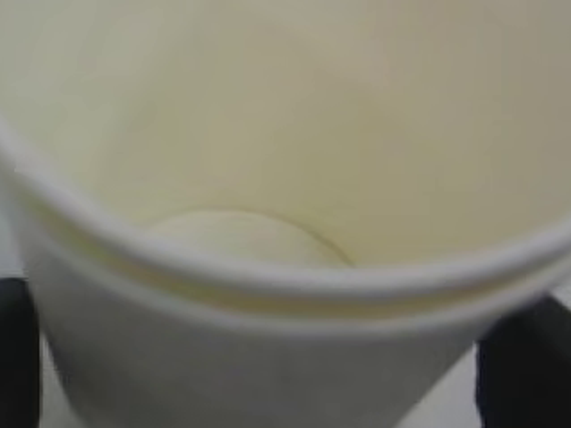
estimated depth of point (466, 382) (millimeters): 160
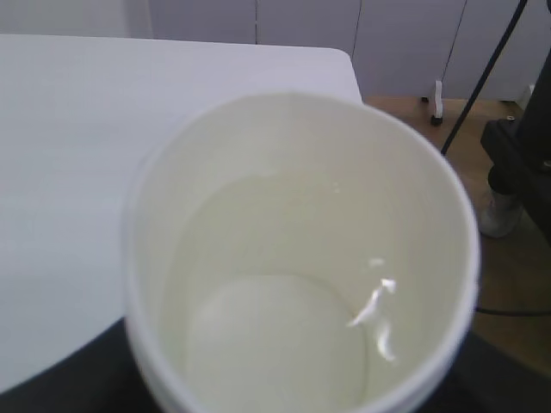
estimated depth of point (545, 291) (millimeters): 1238
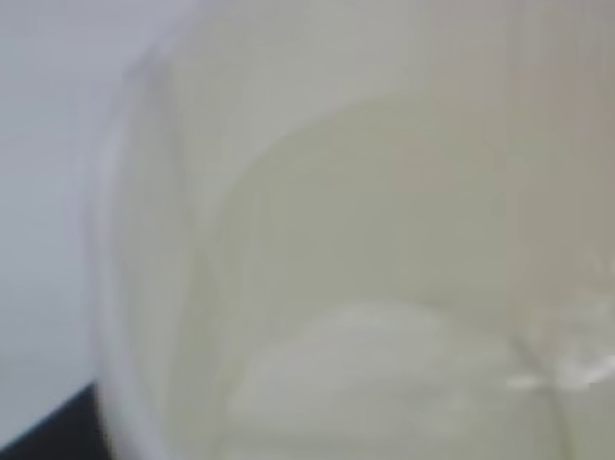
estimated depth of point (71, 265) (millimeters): 300
